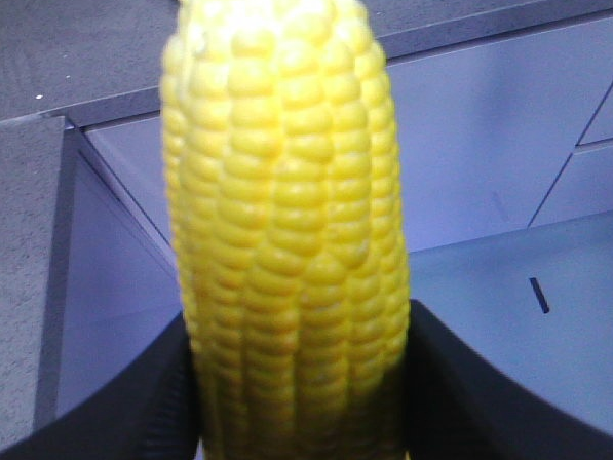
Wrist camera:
> Report the depth value at the spot at (433, 334). I need it in cm.
9.9
> The spot at (124, 38) — depth? I need it in cm.
66.3
> Quick one: depth of the spot at (261, 77)? I need it in cm.
7.9
> which is nearer, the spot at (42, 349) or the spot at (178, 324)
spot at (178, 324)
> How far off is the spot at (563, 190) from whoever took this picture? I need it in cm.
111.4
> How far is the spot at (349, 307) from where the picture was taken? I need it in cm.
9.2
